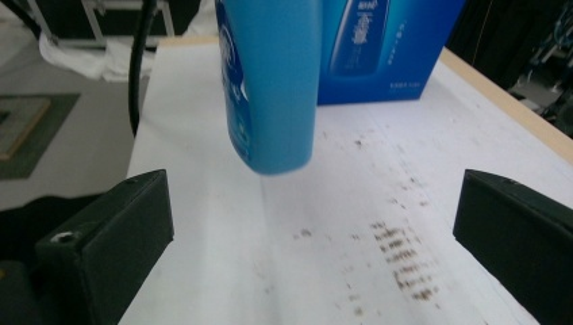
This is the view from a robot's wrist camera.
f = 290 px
The estimated depth of the bottle at pixel x=270, y=81 from the camera is 5 in.
Between the sheet at pixel x=325, y=257 and point x=412, y=194, the greater distance from the camera belongs to point x=412, y=194.
Weighing point x=572, y=109 against point x=495, y=25 for camera distance, the nearer is point x=572, y=109.
The real-world distance between the sheet at pixel x=325, y=257 and the bottle at pixel x=270, y=81 is approximately 7 in.
The distance between the lens and point x=465, y=267 is 10 in.
The z-distance from the camera to point x=227, y=211 is 11 in.
Relative to the camera, point x=285, y=167 sits at a depth of 6 in.
